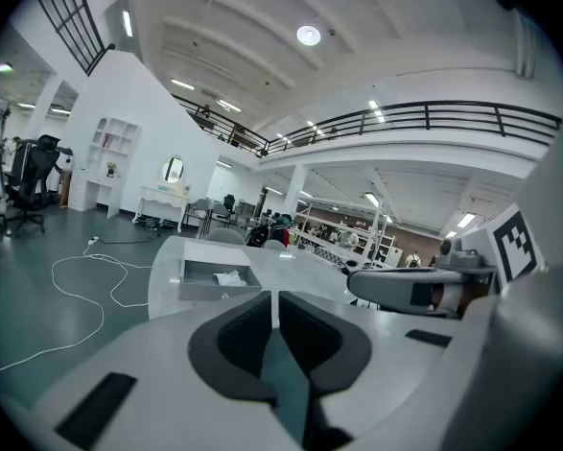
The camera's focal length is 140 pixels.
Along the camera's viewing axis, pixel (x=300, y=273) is 82 centimeters out.
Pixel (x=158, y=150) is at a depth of 222 centimeters.
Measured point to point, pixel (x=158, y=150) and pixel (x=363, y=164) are 408 centimeters apart.
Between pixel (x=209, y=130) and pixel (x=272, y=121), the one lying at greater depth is pixel (x=272, y=121).
